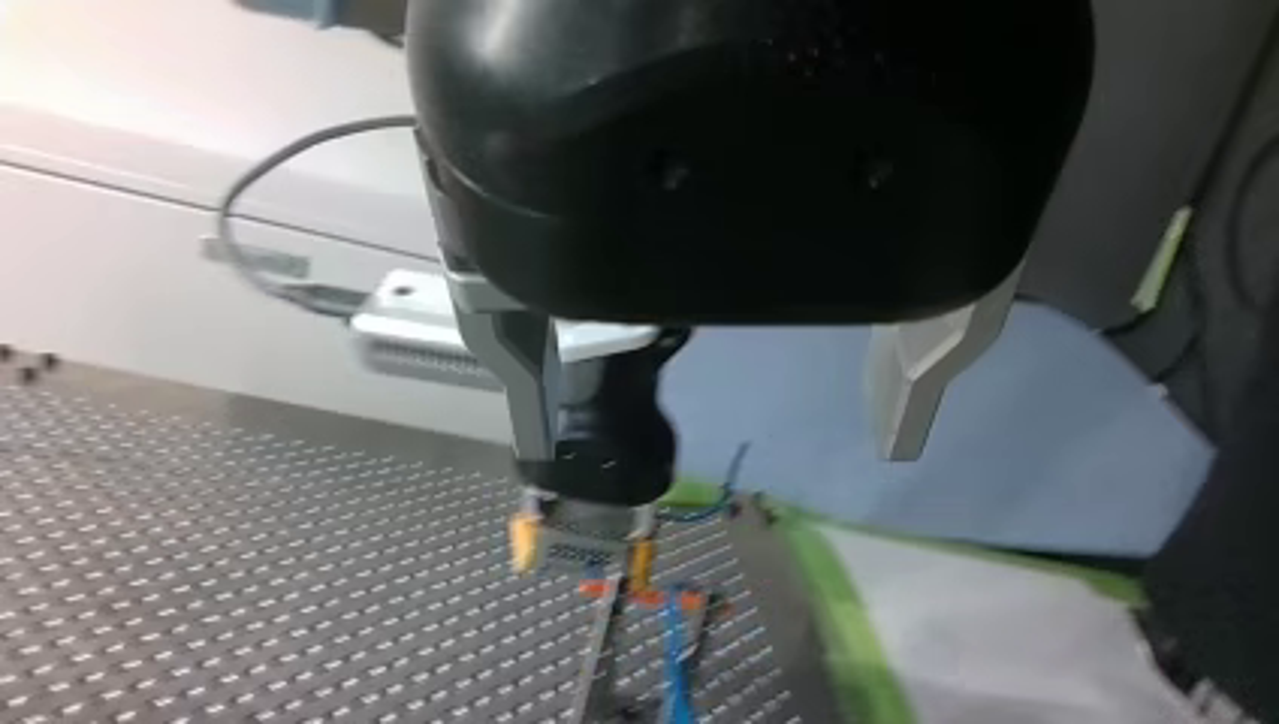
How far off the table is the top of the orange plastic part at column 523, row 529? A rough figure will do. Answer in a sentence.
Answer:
It reaches 0.09 meters.
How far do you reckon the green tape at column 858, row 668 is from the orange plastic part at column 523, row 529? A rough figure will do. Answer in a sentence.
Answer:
I get 0.24 meters.
